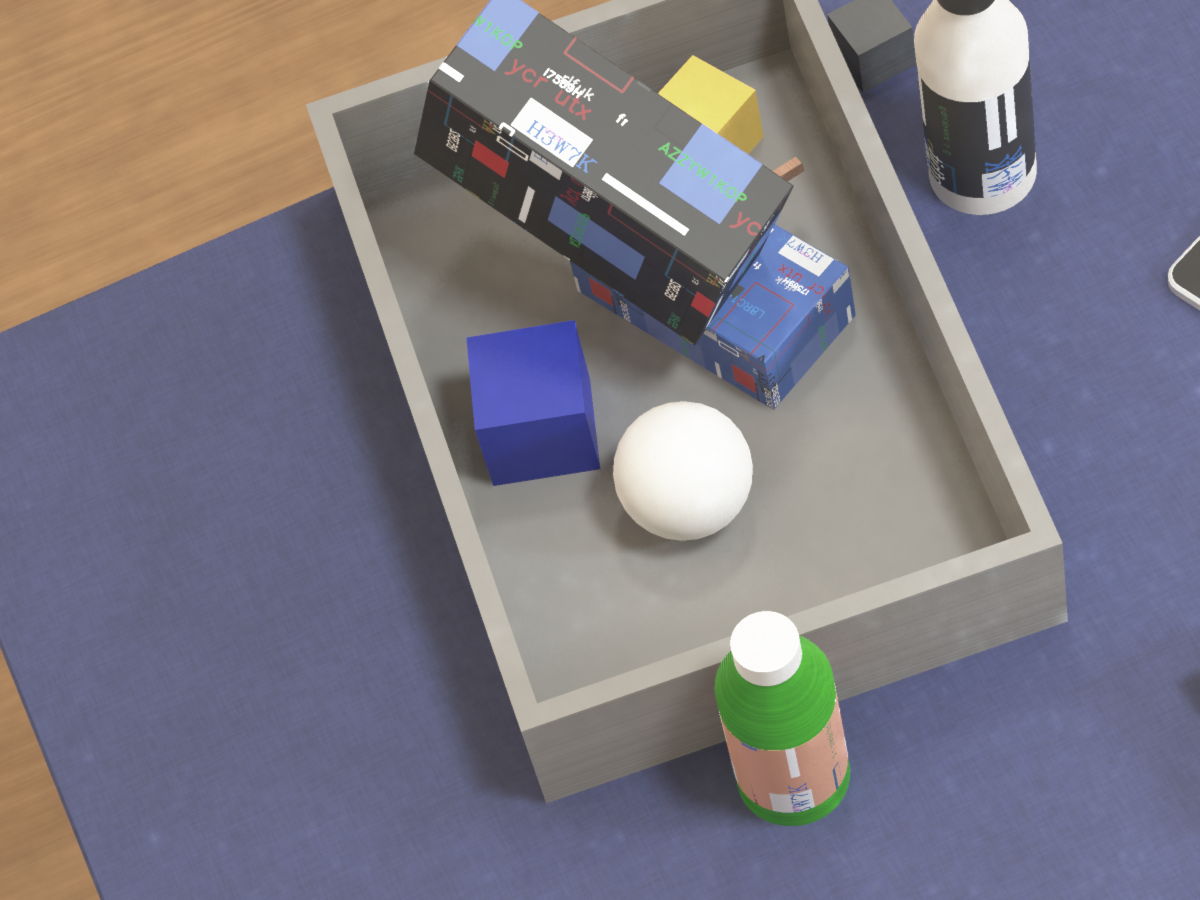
Depth to the cube located at x=532, y=403, please.
Answer: 1.78m
What's the 3D distance the box located at x=598, y=166 to the cube located at x=532, y=403?
Answer: 0.13m
Is the box located at x=598, y=166 more distant from the camera than 3m?
Answer: nope
If I'm looking through this camera, how far away is point x=883, y=7?
Answer: 1.90m
depth from camera for the bottle located at x=782, y=722
Answer: 1.63m
Please compute the straight-line distance between the bottle located at x=782, y=722 and point x=363, y=115.
Answer: 0.43m
Which of these two is further from the camera: point x=495, y=147, point x=300, y=5?
Answer: point x=300, y=5
